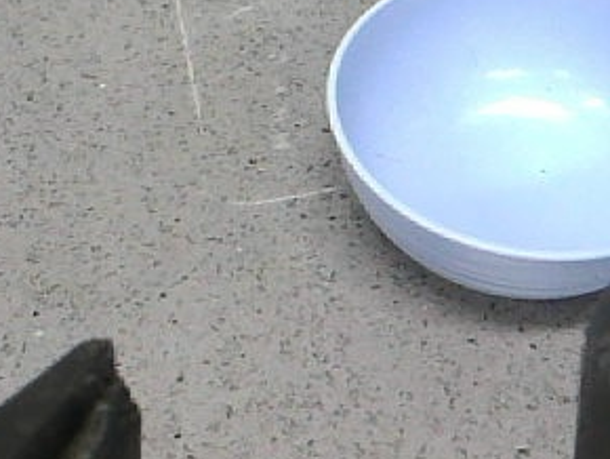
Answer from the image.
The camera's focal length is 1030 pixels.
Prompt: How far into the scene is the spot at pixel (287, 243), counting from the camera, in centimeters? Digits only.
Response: 36.5

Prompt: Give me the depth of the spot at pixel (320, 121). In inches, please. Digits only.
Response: 15.8

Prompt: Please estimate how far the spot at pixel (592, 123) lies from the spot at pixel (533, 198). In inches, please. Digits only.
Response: 1.5

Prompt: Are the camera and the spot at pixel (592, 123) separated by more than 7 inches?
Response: yes

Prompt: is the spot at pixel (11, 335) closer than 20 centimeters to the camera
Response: no

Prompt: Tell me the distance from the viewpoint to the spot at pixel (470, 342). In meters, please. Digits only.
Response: 0.338

